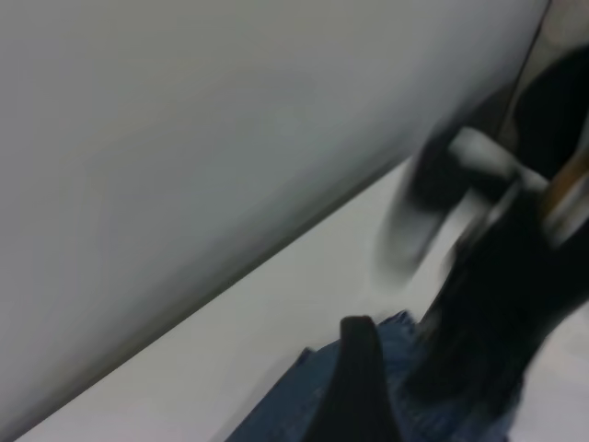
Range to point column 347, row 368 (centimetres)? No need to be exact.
Approximately 10 centimetres.
